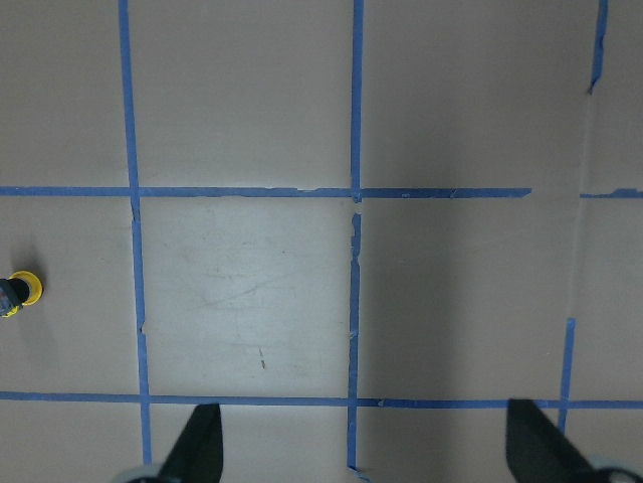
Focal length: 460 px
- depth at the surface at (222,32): 47.5 cm
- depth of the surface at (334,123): 49.0 cm
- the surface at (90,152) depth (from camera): 49.2 cm
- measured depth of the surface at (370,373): 53.2 cm
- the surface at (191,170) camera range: 49.6 cm
